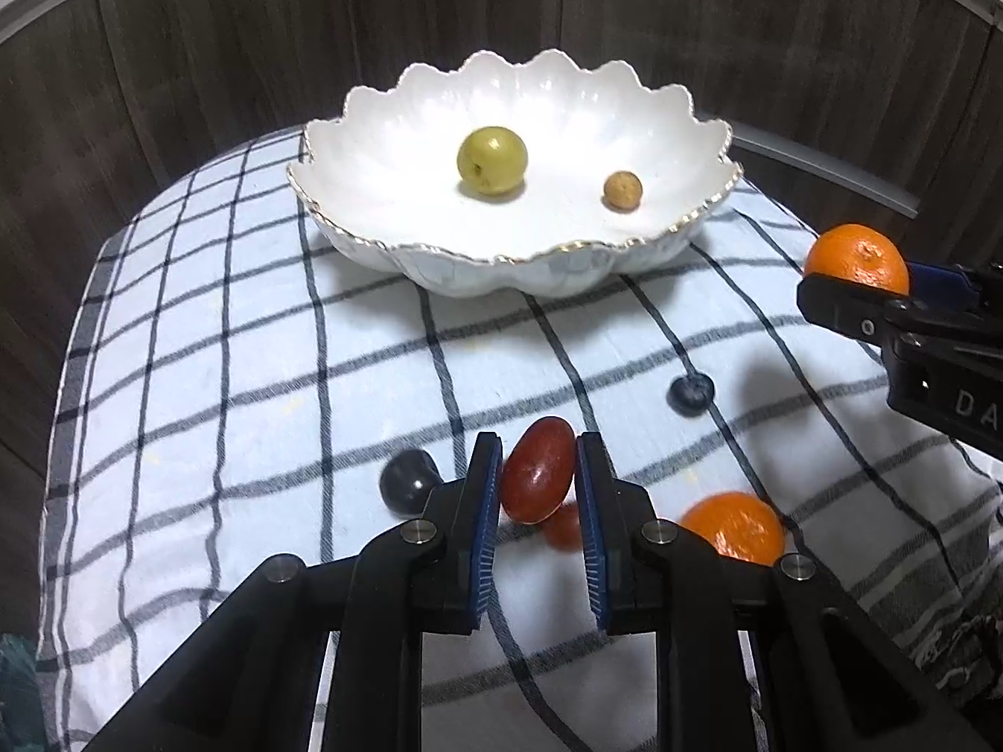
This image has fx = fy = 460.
required jaw opening for the green fruit at (491, 160): 4.7 centimeters
Euclidean the blueberry at (408, 479)–the checked cloth at (246, 375): 12.4 centimeters
farther from viewpoint the checked cloth vs the green fruit at (491, 160): the green fruit
farther object (the small tan fruit at (623, 187) | the blueberry at (408, 479)): the small tan fruit
